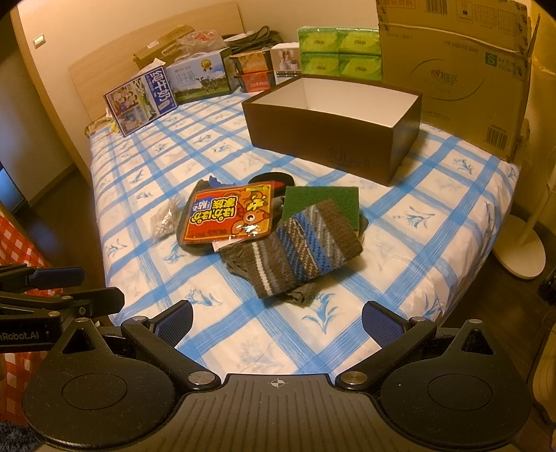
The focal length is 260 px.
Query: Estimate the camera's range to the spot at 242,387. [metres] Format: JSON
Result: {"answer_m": 0.055}
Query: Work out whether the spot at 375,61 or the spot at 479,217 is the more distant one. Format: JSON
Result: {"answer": "spot at 375,61"}
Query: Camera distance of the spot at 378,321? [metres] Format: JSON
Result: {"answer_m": 0.115}
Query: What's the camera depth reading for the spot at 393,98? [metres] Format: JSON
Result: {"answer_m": 0.514}
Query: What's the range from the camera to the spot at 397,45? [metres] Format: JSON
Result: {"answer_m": 0.477}
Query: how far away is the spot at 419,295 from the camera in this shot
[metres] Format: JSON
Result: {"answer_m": 0.296}
